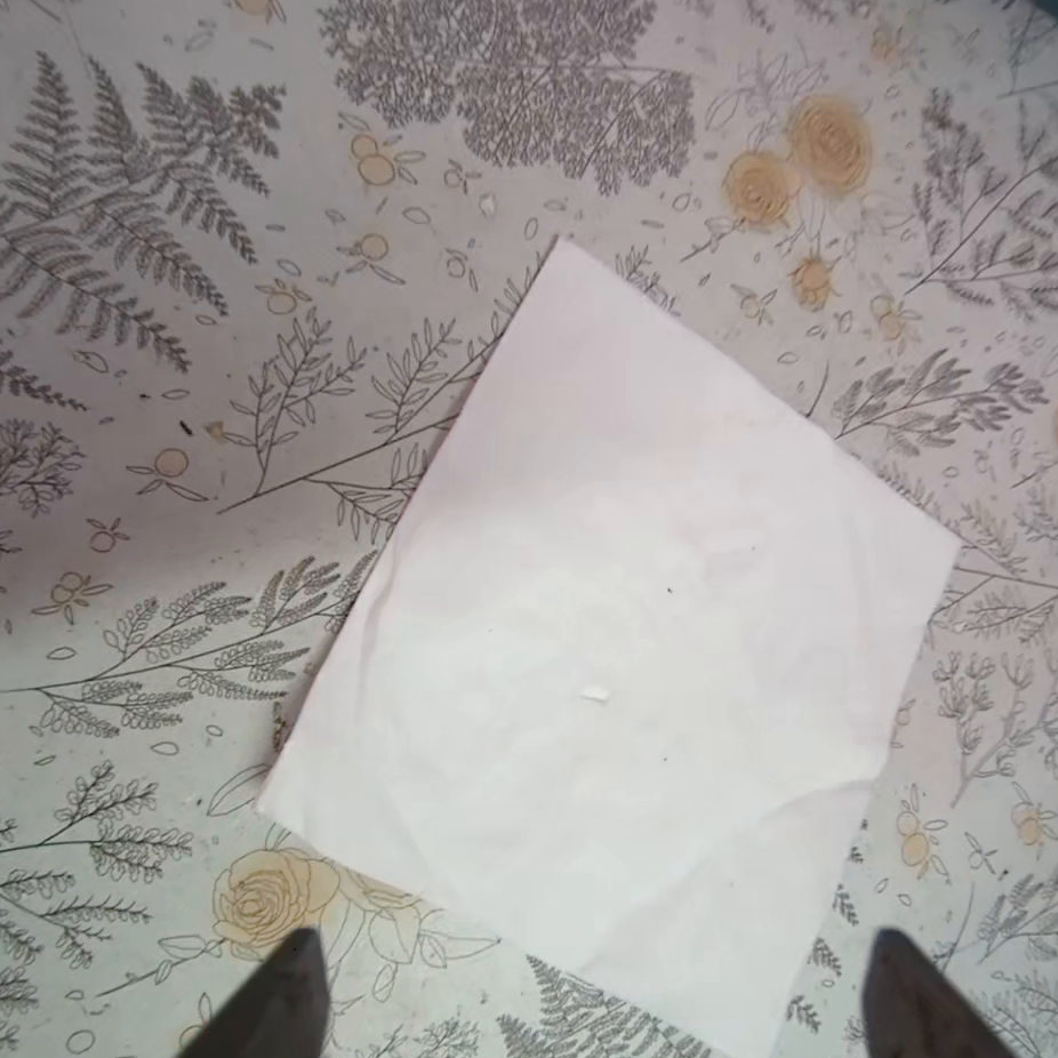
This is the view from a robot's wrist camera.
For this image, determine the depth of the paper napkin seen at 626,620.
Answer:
264 mm.
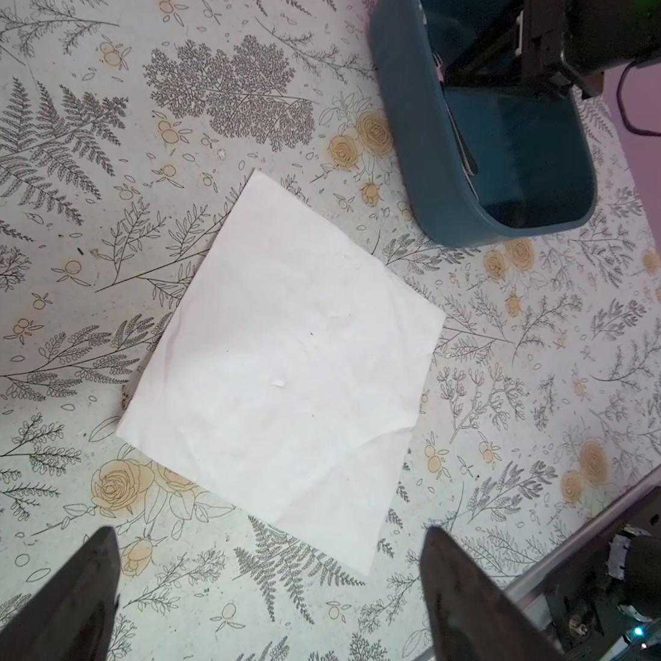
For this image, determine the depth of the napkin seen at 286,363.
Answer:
282 mm.
